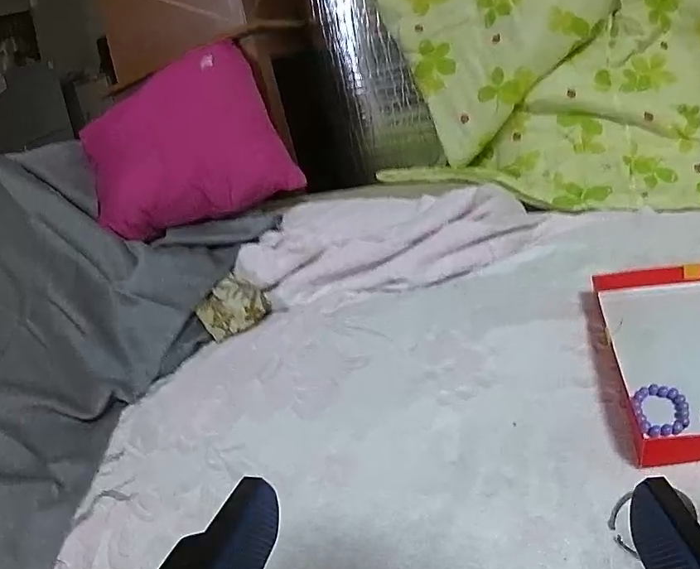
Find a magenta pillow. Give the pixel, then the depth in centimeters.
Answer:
[178,143], 87.5 centimeters

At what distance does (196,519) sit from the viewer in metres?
0.420

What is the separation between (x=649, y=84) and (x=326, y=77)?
2.384ft

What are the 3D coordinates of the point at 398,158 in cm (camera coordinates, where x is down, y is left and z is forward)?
(-30.8, -10.9, 121.3)

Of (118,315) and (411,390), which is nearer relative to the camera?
(411,390)

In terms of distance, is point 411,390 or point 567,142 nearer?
point 411,390

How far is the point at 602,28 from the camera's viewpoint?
2.895 feet

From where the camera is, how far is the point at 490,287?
0.625m

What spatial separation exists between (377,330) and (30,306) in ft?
1.699

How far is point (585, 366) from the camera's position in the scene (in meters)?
0.443

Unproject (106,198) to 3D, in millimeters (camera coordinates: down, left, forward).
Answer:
(-170, 463, 872)

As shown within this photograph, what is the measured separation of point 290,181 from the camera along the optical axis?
91.7 cm

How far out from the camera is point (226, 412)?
22.05 inches

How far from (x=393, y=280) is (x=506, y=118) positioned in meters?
0.493

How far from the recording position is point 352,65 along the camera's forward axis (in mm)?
1142

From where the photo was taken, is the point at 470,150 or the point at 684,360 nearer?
the point at 684,360

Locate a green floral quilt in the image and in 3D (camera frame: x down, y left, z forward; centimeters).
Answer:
(559, 11), at (-56.9, -38.7, 85.8)

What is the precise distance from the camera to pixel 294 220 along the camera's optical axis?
0.875 m

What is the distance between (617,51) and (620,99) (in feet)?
0.421

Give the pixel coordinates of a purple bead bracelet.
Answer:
(660,410)
